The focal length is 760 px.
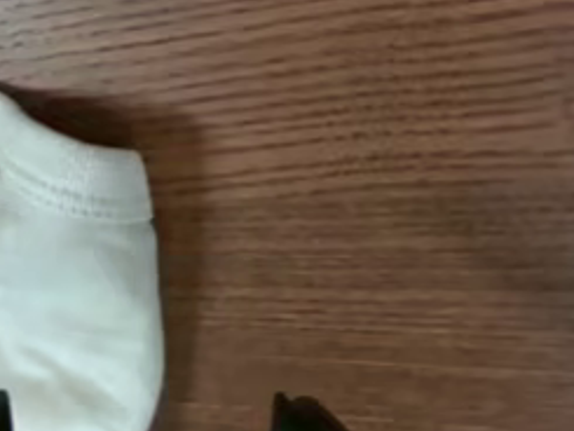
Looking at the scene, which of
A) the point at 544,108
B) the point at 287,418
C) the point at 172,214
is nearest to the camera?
the point at 287,418

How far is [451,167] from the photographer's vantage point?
0.152 m

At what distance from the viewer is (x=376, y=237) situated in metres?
0.160

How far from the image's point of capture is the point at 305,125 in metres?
0.153

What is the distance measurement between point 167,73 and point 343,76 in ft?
0.116

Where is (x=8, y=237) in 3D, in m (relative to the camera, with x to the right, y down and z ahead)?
(-0.062, 0.005, 0.164)

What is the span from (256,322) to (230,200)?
29 mm

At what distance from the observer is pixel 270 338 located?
0.173 metres

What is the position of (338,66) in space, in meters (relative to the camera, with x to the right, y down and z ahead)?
(0.009, -0.029, 0.148)

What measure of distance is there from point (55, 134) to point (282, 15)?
0.056 metres

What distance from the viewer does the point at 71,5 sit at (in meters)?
0.151

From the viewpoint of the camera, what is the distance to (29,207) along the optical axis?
16.1 centimetres

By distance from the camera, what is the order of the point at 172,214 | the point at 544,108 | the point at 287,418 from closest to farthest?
the point at 287,418 → the point at 544,108 → the point at 172,214

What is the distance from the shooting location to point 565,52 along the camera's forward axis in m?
0.141

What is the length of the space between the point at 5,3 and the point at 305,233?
80 mm

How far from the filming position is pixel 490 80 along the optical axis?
0.474ft

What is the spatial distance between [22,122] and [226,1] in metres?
0.052

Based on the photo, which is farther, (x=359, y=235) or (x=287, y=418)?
(x=359, y=235)

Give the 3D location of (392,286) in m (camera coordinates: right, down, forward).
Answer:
(0.021, 0.014, 0.163)

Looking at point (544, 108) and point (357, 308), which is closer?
point (544, 108)

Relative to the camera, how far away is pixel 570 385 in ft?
0.542
